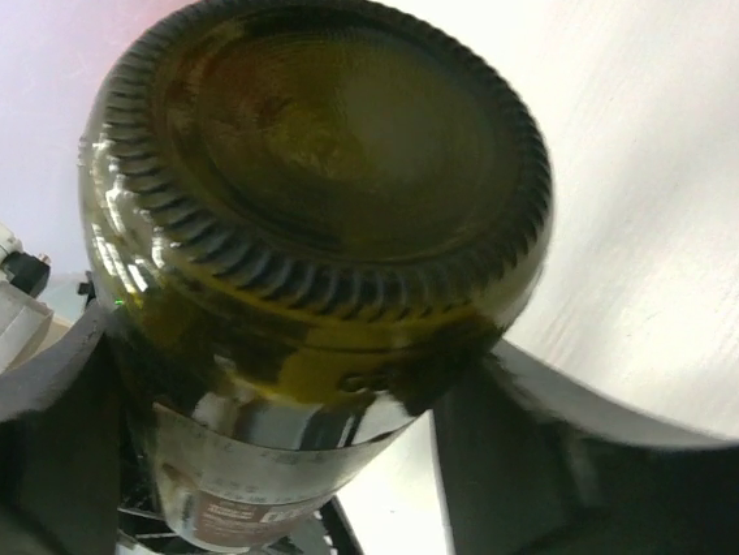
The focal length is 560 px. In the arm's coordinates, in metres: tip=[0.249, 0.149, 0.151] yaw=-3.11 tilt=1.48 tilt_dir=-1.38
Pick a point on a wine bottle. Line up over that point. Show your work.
Wine bottle: pixel (316, 176)
Where the gripper would land: (626, 379)
Gap right in the picture ≈ 0.066 m, ignoring height (the point only appears left of the landing spot because of the viewpoint)
Gap up in the picture ≈ -0.010 m, ignoring height (the point only appears above the landing spot because of the viewpoint)
Picture right, in the arm's axes = (cos(yaw), sin(yaw)) = (cos(-3.11), sin(-3.11)) = (-1.000, -0.032)
Picture up, in the arm's axes = (-sin(yaw), cos(yaw)) = (0.032, -1.000)
Move = gap right × picture right + gap up × picture up = 0.066 × (-1.000, -0.032) + (-0.010) × (0.032, -1.000) = (-0.066, 0.008) m
New position = tip + move = (0.249, 0.149) + (-0.066, 0.008) = (0.183, 0.157) m
Length of the move = √((-0.066)² + 0.008²) = 0.066 m
Lined up already (within 0.02 m)? 0.066 ≥ 0.02, so no
